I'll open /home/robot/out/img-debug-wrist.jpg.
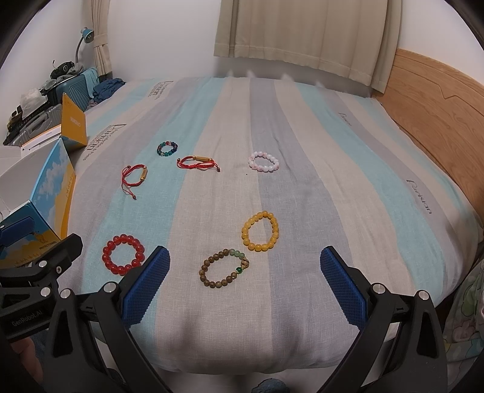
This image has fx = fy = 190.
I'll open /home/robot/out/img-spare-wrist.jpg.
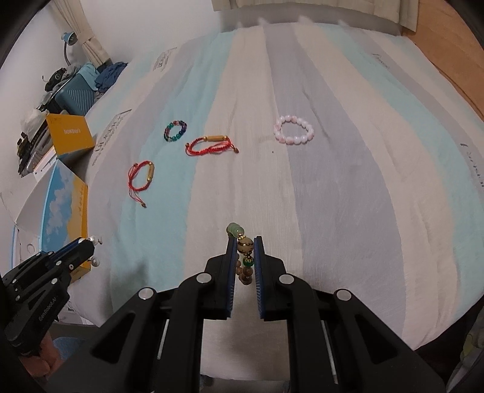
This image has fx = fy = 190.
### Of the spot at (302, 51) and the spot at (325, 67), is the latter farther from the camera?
no

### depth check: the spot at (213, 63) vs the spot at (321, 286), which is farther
spot at (213, 63)

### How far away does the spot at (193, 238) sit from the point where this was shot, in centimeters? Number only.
23.7

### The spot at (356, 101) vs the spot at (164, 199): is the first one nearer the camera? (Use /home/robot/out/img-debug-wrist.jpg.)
no

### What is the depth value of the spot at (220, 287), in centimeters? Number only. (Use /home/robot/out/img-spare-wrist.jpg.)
7.5

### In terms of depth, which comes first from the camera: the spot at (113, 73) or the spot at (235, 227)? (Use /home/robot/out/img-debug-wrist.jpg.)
spot at (235, 227)

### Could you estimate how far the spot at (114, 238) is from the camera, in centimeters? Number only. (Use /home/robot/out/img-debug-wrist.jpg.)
24.0

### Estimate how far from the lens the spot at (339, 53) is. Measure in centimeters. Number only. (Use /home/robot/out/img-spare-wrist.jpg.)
47.7

